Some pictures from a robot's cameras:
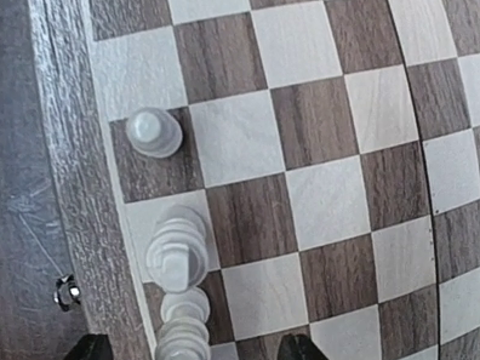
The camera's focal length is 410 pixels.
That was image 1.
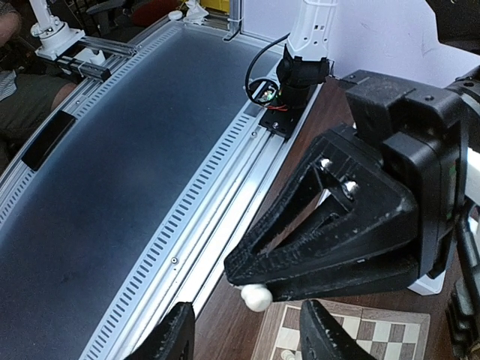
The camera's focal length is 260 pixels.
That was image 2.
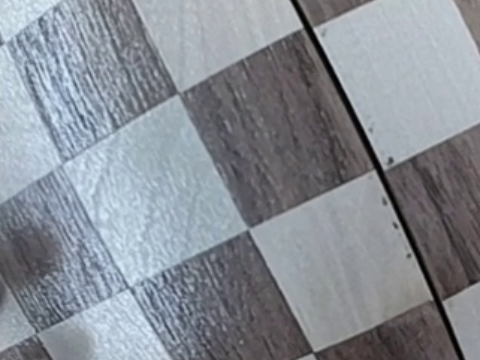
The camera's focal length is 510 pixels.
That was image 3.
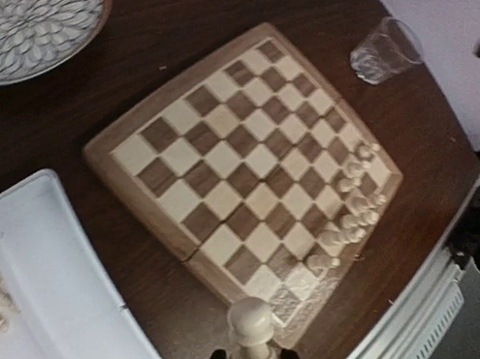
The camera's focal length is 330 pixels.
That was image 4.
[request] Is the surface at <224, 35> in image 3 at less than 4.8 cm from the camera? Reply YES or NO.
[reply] NO
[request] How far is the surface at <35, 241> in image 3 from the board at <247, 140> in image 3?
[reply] around 5.3 cm
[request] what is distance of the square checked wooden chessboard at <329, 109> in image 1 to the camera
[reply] around 15.0 cm
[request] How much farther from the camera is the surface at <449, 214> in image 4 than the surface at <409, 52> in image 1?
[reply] 33.0 cm
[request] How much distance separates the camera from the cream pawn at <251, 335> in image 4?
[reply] around 7.2 cm
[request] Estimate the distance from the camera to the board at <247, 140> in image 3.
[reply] around 9.9 cm
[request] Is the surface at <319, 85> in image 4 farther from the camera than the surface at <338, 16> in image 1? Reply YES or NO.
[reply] YES
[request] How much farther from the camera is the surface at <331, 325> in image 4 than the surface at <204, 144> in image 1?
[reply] 20.3 cm
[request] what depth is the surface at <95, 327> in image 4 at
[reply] around 26.0 cm
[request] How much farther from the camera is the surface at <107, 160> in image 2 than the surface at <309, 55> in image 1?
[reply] 30.9 cm
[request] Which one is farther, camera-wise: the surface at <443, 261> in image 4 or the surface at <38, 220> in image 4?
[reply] the surface at <443, 261> in image 4
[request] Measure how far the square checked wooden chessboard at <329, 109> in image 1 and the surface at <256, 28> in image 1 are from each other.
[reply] around 4.0 cm
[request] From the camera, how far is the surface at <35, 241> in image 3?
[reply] around 10.9 cm
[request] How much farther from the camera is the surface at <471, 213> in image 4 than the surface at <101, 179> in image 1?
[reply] 34.3 cm
